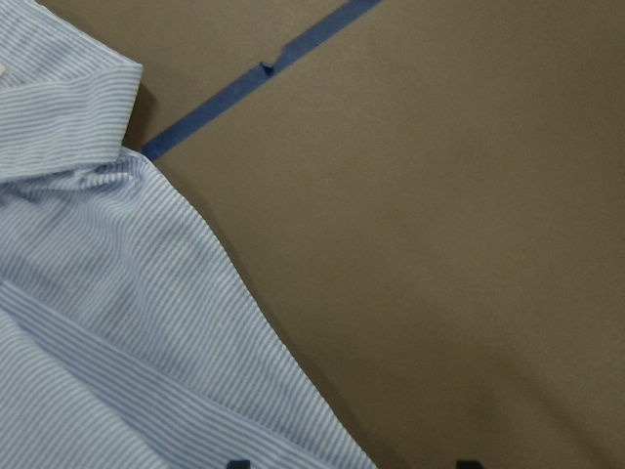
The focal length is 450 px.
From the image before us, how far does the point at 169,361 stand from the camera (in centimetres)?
18.0

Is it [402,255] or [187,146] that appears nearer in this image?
[402,255]

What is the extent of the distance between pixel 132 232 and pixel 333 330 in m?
0.094

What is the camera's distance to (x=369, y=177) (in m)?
0.190

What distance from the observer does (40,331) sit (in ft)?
0.614

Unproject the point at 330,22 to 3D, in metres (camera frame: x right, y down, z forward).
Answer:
(0.008, -0.097, 0.208)

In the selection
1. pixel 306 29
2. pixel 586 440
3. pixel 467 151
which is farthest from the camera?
pixel 306 29

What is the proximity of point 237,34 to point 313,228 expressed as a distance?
10.1 centimetres

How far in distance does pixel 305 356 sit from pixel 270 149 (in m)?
0.089

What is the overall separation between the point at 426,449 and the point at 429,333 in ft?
0.137

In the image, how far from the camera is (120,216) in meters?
0.192

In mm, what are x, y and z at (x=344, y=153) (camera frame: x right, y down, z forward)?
(13, -34, 194)

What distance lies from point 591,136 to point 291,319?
141 mm

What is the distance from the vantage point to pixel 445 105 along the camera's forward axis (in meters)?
0.193

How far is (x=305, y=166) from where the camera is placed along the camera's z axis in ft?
0.639

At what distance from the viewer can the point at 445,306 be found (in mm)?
175

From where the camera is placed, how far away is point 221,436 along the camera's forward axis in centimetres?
16.8

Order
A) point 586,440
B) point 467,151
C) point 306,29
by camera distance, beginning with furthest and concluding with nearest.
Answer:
point 306,29, point 467,151, point 586,440

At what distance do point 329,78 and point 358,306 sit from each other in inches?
3.99

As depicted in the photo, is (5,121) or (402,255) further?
(5,121)

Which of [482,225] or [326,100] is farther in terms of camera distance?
[326,100]

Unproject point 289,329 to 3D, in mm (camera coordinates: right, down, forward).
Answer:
(-10, 39, 181)

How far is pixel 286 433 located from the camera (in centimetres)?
16.6
